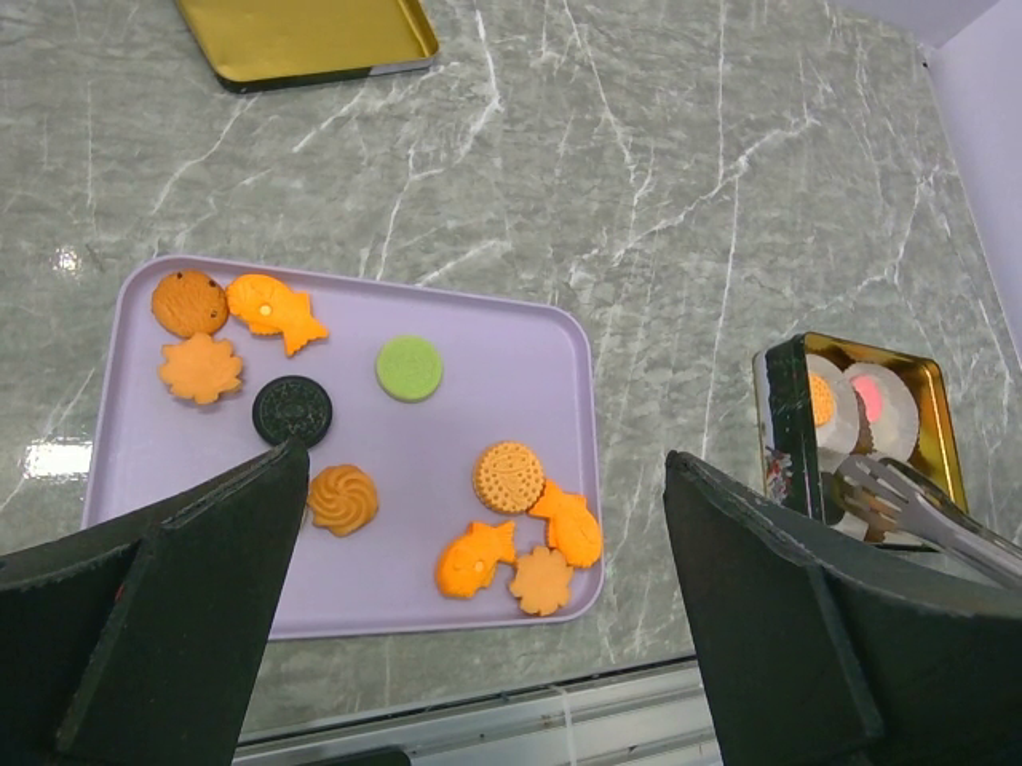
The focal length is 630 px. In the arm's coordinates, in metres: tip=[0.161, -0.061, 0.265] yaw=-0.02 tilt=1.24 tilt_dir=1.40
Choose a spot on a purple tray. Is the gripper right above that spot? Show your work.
Purple tray: at (516, 383)
Going straight down, the gripper lands at: (330, 542)
Gap right in the picture ~ 0.118 m
Gap up in the picture ~ 0.115 m
Picture right, in the arm's axes = (cos(yaw), sin(yaw)) = (cos(-0.02), sin(-0.02)) = (1.000, -0.020)
Picture up, in the arm's axes = (-sin(yaw), cos(yaw)) = (0.020, 1.000)
Move = gap right * picture right + gap up * picture up = 0.118 * (1.000, -0.020) + 0.115 * (0.020, 1.000) = (0.120, 0.113) m
Target = tip + move = (0.161, -0.061) + (0.120, 0.113) = (0.281, 0.052) m
Length of the move = sqrt(0.120**2 + 0.113**2) = 0.165 m
Lined up (within 0.02 m)? 0.165 >= 0.02, so no
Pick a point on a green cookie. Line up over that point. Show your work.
Green cookie: at (409, 366)
Going straight down, the gripper lands at: (330, 542)
Gap right in the picture ~ 0.039 m
Gap up in the picture ~ 0.115 m
Picture right, in the arm's axes = (cos(yaw), sin(yaw)) = (cos(-0.02), sin(-0.02)) = (1.000, -0.020)
Picture up, in the arm's axes = (-sin(yaw), cos(yaw)) = (0.020, 1.000)
Move = gap right * picture right + gap up * picture up = 0.039 * (1.000, -0.020) + 0.115 * (0.020, 1.000) = (0.041, 0.114) m
Target = tip + move = (0.161, -0.061) + (0.041, 0.114) = (0.202, 0.053) m
Length of the move = sqrt(0.041**2 + 0.114**2) = 0.121 m
Lined up to begin with (within 0.02 m)? 0.121 >= 0.02, so no
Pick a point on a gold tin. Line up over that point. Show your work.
Gold tin: at (261, 43)
Going straight down, the gripper lands at: (330, 542)
Gap right in the picture ~ -0.086 m
Gap up in the picture ~ 0.344 m
Picture right, in the arm's axes = (cos(yaw), sin(yaw)) = (cos(-0.02), sin(-0.02)) = (1.000, -0.020)
Picture up, in the arm's axes = (-sin(yaw), cos(yaw)) = (0.020, 1.000)
Move = gap right * picture right + gap up * picture up = -0.086 * (1.000, -0.020) + 0.344 * (0.020, 1.000) = (-0.079, 0.346) m
Target = tip + move = (0.161, -0.061) + (-0.079, 0.346) = (0.082, 0.285) m
Length of the move = sqrt((-0.079)**2 + 0.346**2) = 0.355 m
Lined up to begin with (within 0.02 m)? 0.355 >= 0.02, so no
